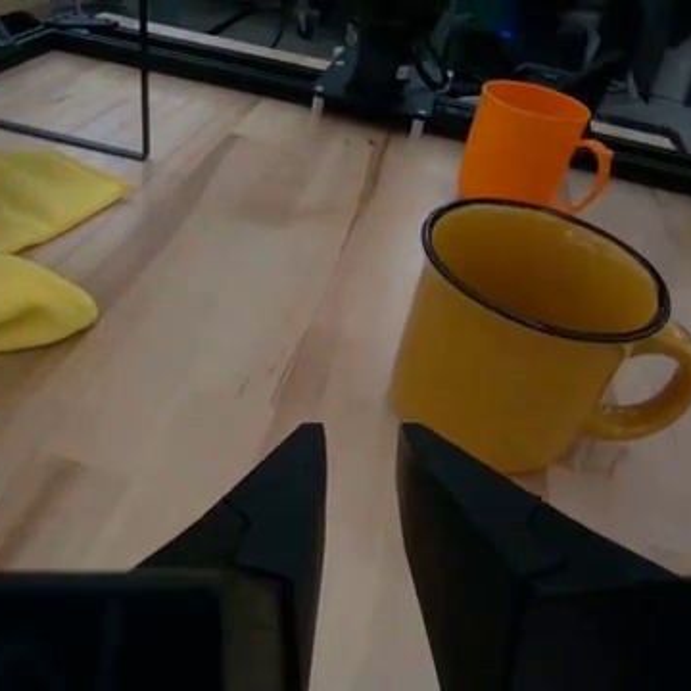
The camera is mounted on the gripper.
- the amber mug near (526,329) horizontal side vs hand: right
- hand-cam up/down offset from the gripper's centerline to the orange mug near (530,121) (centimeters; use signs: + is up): 6.0
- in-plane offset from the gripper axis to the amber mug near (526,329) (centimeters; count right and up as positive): [7.4, -2.0]
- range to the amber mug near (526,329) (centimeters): 24.8
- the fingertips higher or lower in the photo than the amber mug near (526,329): lower
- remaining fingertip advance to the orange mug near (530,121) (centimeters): 40.8
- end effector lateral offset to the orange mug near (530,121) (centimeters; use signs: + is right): 15.3
